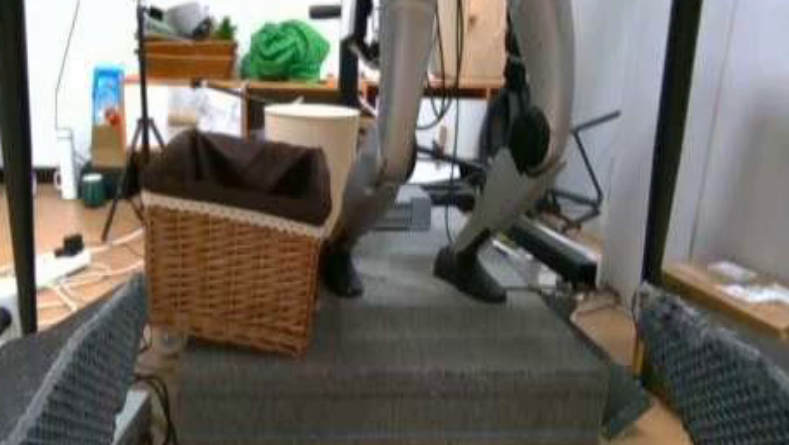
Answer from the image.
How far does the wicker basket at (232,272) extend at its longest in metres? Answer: About 0.292 m, I think.
